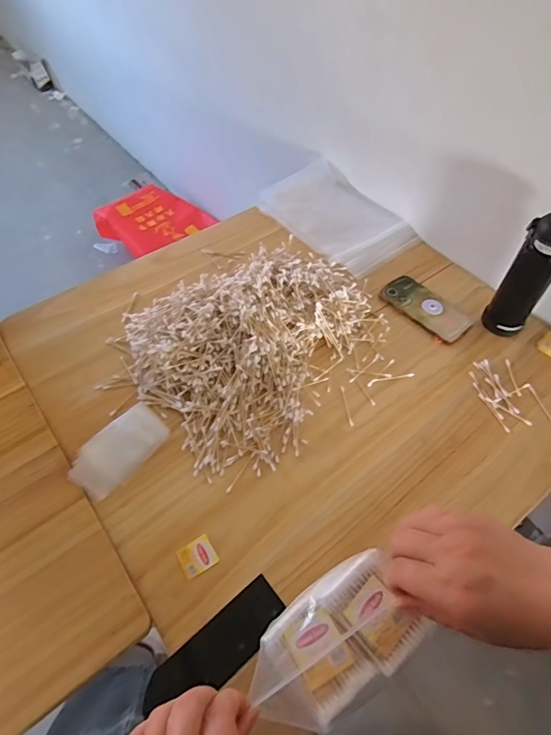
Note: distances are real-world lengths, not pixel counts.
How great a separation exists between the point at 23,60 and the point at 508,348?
2.607 m

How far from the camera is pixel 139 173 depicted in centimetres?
180.8

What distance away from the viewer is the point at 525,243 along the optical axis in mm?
636

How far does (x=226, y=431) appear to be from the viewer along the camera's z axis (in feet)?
2.104

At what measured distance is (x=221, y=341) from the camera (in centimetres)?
68.5

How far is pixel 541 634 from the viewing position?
0.936 ft

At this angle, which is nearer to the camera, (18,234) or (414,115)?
(414,115)

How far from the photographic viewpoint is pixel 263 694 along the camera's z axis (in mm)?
321

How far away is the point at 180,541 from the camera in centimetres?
56.7

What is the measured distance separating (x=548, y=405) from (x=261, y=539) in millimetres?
480

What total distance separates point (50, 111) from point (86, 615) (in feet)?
7.577

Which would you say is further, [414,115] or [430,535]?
[414,115]

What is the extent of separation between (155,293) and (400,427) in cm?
50.5

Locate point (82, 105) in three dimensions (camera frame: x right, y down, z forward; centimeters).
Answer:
(-88.4, -119.9, 200.7)

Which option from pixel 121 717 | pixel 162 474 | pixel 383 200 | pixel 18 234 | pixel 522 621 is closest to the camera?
pixel 522 621

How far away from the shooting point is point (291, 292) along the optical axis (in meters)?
0.740

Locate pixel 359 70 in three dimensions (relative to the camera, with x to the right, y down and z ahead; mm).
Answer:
(160, -564, 833)

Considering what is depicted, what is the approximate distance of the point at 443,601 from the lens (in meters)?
0.302

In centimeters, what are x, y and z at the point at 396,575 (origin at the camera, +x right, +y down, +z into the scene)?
(9.1, 15.5, 32.8)

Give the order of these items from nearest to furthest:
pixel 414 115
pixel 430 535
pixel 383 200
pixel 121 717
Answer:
pixel 430 535
pixel 121 717
pixel 414 115
pixel 383 200

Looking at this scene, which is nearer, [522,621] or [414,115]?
[522,621]

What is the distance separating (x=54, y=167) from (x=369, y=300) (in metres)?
1.717

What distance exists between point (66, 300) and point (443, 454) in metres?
0.687
